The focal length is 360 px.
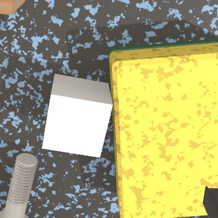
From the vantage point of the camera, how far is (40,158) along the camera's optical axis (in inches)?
8.02

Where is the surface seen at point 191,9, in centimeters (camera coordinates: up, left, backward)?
(4.8, -3.9, -17.6)

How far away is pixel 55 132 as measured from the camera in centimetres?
16.6

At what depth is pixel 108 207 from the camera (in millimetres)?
222

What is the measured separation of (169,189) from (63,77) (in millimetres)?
78

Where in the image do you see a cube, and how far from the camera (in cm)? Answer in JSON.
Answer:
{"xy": [77, 116], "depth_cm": 16.4}

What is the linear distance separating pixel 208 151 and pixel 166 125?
26mm

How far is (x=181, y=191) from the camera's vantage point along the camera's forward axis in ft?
0.62

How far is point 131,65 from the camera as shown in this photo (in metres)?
0.16

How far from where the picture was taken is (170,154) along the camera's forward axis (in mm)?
178

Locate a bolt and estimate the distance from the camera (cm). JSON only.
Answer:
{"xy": [20, 187], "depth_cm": 19.1}

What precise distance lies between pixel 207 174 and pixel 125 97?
0.197 ft

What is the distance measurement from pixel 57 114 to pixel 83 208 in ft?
0.27

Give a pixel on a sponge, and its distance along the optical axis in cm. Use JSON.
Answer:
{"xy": [174, 124], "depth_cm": 17.1}

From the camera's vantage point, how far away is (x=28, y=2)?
16.8 cm

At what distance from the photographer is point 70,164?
0.21 meters

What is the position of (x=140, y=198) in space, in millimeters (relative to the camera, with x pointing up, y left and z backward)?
(-46, -16, -188)
